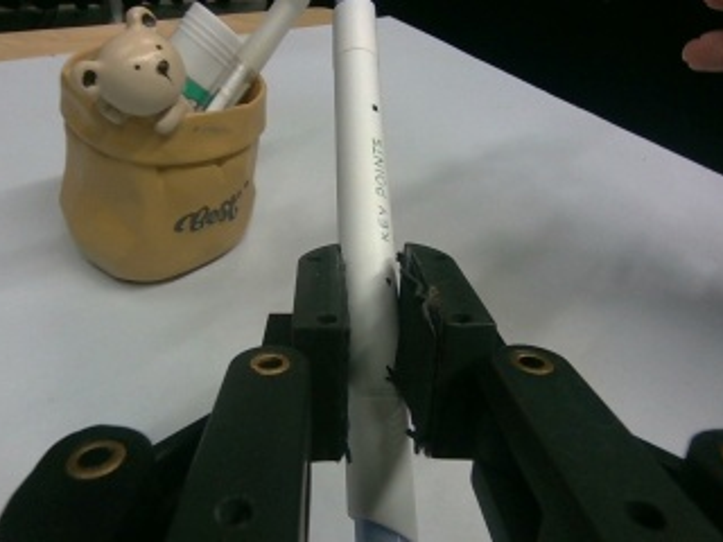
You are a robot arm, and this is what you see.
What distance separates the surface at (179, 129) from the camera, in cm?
16.7 centimetres
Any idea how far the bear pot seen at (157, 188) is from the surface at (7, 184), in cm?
11.4 centimetres
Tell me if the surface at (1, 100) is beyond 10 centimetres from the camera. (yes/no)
yes
